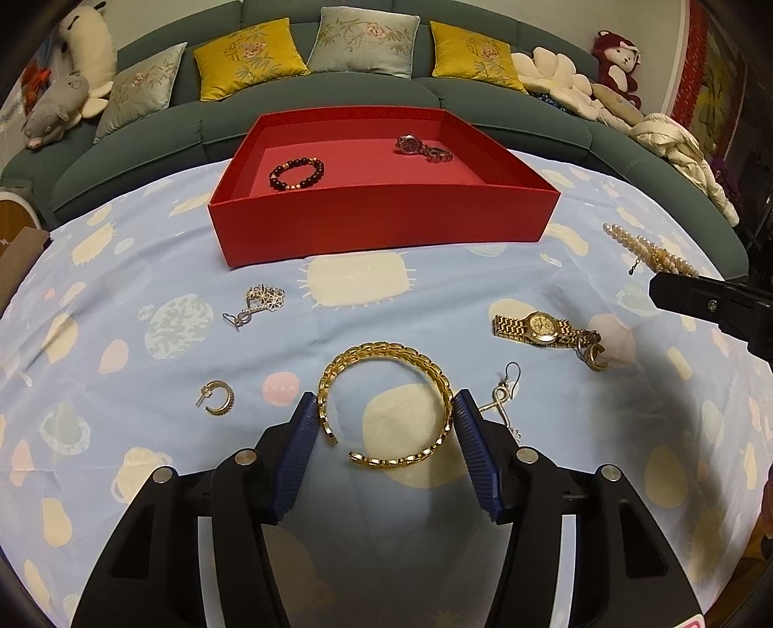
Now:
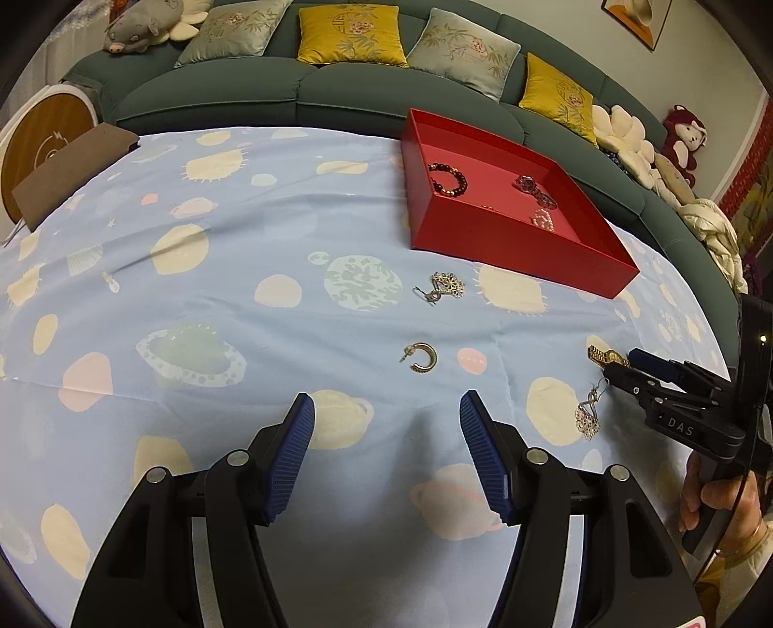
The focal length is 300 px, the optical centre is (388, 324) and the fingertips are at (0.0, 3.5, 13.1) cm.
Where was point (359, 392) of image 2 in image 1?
[160, 446]
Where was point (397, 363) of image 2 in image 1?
[196, 408]
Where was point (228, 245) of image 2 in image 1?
[89, 322]
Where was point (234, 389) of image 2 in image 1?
[85, 454]
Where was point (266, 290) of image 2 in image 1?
[106, 358]
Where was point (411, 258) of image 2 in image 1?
[229, 281]
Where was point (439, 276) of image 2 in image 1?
[252, 291]
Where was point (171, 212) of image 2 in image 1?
[60, 303]
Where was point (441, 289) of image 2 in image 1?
[252, 307]
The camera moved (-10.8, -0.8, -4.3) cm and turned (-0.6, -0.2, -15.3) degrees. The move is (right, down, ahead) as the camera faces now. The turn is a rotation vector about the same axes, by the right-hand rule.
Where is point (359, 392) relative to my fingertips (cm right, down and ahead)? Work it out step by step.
Same point in image 1: (160, 446)
Lens distortion: too large to triangulate
Depth ~ 15.0 cm
Right of the camera = (x - centre x) * depth / focal length = (359 - 388) * 15.0 / 300 = -1.4 cm
Down from the camera = (y - centre y) * depth / focal length = (392 - 324) * 15.0 / 300 = 3.4 cm
Offset = (right, down, depth) - fingertips = (-1.4, 3.4, 15.0) - (0.0, 3.5, 13.1) = (-1.4, -0.1, 1.9) cm
Is that point where the fingertips would close? no
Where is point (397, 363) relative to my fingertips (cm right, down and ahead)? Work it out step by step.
Same point in image 1: (196, 408)
Lens distortion: too large to triangulate
Depth ~ 16.5 cm
Right of the camera = (x - centre x) * depth / focal length = (397 - 388) * 16.5 / 300 = 0.5 cm
Down from the camera = (y - centre y) * depth / focal length = (363 - 324) * 16.5 / 300 = 2.1 cm
Offset = (right, down, depth) - fingertips = (0.5, 2.1, 16.5) - (0.0, 3.5, 13.1) = (0.5, -1.4, 3.4) cm
Is that point where the fingertips would close? no
